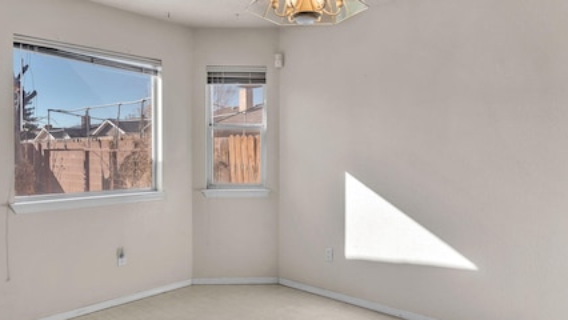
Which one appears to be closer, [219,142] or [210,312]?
[210,312]

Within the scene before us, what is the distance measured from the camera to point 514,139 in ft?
9.20

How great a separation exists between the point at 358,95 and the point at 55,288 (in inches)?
113

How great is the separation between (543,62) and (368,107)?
1264 millimetres

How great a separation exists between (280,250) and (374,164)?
1.34 meters

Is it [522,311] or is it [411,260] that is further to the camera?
[411,260]

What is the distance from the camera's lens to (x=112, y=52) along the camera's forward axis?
3545mm

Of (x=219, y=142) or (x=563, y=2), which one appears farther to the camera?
(x=219, y=142)

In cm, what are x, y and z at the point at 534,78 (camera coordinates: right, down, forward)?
(160, -52, 272)

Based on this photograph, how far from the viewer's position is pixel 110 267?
355cm

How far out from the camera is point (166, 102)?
3922mm

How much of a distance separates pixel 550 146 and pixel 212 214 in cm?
288

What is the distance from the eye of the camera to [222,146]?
4.22 meters

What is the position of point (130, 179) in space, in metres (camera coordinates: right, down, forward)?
(-1.39, 0.18, 3.80)

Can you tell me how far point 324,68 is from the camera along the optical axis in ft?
12.4

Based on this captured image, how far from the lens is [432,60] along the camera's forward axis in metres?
3.15

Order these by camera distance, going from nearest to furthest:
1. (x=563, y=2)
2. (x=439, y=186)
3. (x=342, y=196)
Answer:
(x=563, y=2), (x=439, y=186), (x=342, y=196)

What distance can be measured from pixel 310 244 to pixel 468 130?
1746mm

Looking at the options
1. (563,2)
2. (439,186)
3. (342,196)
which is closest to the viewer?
(563,2)

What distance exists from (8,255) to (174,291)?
145 centimetres

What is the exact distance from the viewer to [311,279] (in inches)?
155

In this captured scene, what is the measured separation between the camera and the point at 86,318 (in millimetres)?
3306

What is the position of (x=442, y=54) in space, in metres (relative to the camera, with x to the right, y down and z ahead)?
(1.16, -0.77, 3.11)
